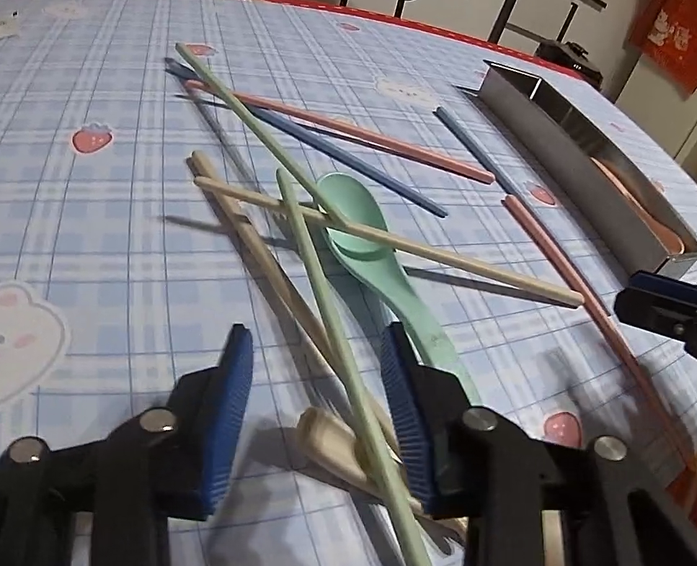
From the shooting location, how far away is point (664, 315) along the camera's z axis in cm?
17.2

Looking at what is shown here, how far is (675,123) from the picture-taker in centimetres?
144.6

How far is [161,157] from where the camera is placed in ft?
0.729

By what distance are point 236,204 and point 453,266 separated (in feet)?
0.374

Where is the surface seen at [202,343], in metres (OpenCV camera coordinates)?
(-0.055, 0.024, 0.163)

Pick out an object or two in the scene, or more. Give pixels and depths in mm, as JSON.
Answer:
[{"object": "beige chopstick", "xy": [274, 286], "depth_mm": 190}, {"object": "green chopstick", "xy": [354, 379], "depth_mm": 153}, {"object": "mint spoon", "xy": [375, 257], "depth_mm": 205}, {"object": "cream spoon", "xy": [329, 441], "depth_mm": 139}]

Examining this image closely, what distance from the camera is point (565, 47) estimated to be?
1.280 m

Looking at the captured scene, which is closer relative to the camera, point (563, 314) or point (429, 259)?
point (429, 259)

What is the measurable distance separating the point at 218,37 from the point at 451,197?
0.851 ft

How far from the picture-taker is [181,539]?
4.52 inches

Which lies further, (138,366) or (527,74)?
(527,74)

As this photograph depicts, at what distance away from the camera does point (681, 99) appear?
1387mm

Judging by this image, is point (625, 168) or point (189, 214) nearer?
point (189, 214)

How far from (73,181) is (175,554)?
0.180 m

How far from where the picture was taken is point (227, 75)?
0.304m

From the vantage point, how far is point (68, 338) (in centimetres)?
14.3

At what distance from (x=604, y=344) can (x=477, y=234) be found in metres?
0.106

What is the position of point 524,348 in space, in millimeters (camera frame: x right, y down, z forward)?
(90, 35, 213)
